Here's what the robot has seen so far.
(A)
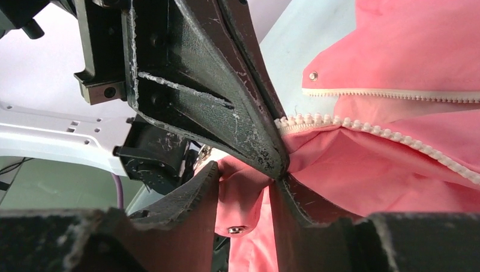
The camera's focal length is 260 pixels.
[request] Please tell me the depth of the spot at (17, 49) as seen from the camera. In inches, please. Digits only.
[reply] 20.0
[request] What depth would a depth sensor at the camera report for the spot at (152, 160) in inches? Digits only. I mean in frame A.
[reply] 11.9
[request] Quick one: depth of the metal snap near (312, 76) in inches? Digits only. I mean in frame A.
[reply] 11.0
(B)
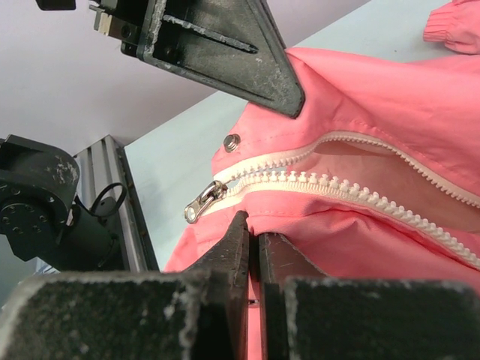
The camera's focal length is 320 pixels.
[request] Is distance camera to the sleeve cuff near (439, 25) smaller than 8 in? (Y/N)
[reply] N
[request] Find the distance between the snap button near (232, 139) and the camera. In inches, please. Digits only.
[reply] 6.3
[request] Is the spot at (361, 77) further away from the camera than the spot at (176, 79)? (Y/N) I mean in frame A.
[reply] Y
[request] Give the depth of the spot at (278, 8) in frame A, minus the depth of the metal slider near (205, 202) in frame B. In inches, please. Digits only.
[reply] 16.6
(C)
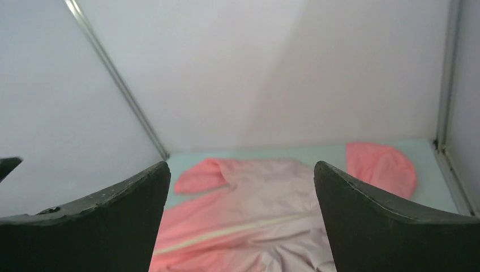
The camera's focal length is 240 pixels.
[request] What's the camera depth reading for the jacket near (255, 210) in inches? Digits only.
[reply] 29.2
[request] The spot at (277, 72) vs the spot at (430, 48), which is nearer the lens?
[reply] spot at (430, 48)
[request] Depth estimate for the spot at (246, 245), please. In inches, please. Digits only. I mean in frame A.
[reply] 10.4
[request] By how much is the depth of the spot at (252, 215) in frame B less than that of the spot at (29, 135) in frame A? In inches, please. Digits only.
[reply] 6.9
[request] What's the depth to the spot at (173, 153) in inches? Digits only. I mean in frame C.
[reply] 49.9
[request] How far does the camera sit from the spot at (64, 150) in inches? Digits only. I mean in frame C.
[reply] 35.0
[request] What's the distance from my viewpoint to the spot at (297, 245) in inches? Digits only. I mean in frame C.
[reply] 23.3
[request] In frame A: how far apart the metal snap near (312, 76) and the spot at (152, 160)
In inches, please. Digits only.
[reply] 8.0
